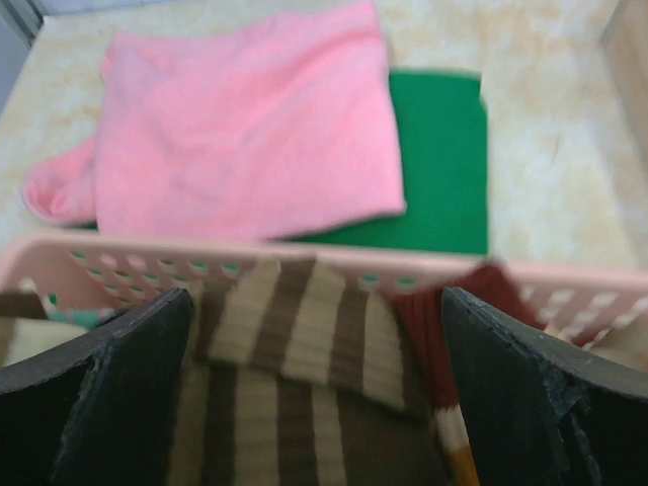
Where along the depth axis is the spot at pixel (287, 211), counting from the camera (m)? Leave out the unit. 0.244
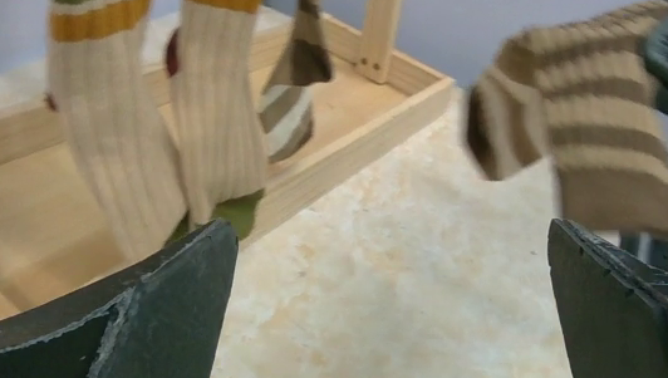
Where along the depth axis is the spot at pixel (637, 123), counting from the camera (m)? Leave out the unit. 0.221
